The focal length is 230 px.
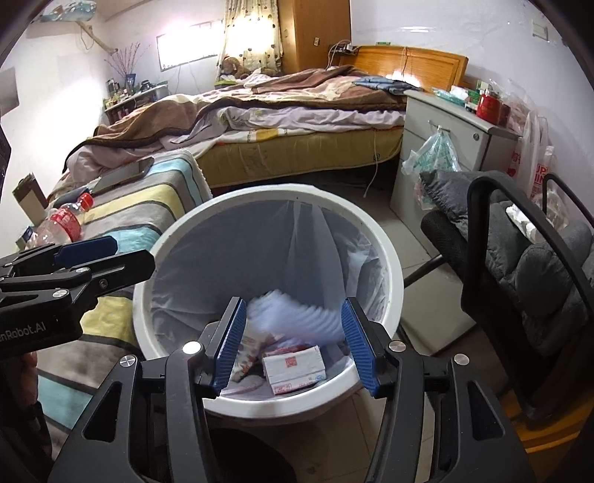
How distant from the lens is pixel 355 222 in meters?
0.226

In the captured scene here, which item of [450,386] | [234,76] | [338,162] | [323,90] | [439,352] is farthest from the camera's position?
[234,76]

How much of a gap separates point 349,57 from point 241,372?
223.3cm

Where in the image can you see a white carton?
(295, 368)

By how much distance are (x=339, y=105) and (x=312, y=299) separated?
821 mm

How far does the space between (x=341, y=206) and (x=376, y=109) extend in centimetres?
79.5

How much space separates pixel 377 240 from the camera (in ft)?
0.647

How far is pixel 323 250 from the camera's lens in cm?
27.8

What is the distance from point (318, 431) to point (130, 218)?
0.624 meters

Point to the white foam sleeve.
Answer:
(293, 316)

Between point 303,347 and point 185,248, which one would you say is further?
point 185,248

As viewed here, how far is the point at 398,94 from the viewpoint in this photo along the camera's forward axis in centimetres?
73.0

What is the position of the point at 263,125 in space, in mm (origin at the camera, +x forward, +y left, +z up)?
(772, 104, 453)

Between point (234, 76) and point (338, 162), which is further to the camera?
point (234, 76)

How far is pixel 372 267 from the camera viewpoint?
0.210 m

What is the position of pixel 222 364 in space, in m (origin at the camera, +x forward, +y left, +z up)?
(0.076, 0.026, -0.044)

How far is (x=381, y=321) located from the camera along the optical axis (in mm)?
147

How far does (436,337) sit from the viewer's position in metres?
0.598

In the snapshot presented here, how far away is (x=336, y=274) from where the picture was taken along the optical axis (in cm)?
28.0
